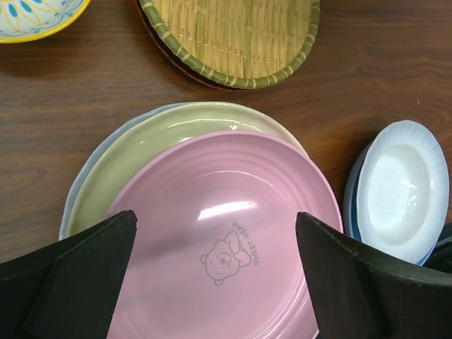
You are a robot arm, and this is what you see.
- Is the pink plate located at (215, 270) inside 20 centimeters of the manipulator's finger tips? Write 1 for yes and 0 for no.
- 1
